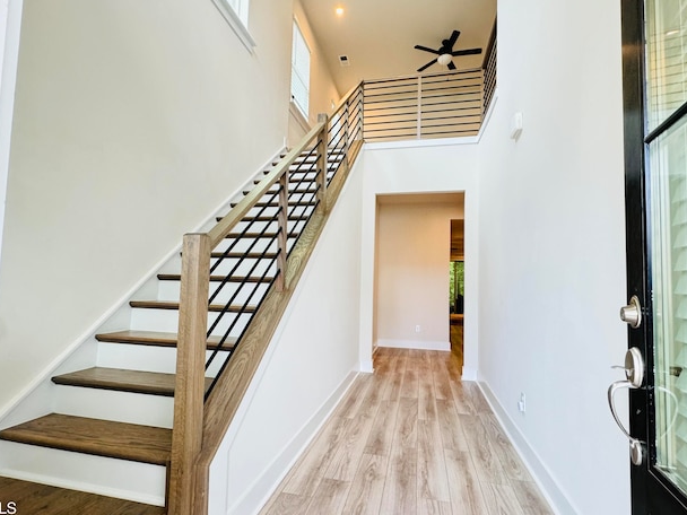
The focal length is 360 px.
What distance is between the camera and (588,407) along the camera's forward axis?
1.43 metres

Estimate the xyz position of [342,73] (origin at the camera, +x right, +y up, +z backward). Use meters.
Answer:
(-0.02, 3.76, -7.44)

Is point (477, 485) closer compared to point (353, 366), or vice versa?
point (477, 485)

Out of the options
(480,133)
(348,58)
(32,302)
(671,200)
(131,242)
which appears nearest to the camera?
(671,200)

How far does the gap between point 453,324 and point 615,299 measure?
9.07 metres

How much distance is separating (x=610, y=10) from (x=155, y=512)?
8.22 ft

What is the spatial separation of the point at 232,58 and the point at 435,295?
172 inches

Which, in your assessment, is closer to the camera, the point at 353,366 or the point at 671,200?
the point at 671,200

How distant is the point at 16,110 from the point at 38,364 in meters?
1.20

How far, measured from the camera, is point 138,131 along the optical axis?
2350 millimetres

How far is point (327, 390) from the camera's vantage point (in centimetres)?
286

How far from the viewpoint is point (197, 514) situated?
1.23m

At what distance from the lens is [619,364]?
1.22 m

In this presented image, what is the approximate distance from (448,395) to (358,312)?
4.32ft

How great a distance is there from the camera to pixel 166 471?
4.47 ft

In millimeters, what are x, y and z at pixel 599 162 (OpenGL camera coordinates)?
(969, 361, -1391)

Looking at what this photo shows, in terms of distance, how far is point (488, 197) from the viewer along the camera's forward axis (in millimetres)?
3639

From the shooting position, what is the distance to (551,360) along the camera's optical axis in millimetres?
1823

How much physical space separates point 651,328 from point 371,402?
2735mm

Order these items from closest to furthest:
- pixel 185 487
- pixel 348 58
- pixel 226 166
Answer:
pixel 185 487 < pixel 226 166 < pixel 348 58

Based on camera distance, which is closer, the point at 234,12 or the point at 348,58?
the point at 234,12

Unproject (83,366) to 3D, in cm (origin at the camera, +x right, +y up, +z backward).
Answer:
(-142, -60, -193)

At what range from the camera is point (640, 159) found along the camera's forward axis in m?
0.82
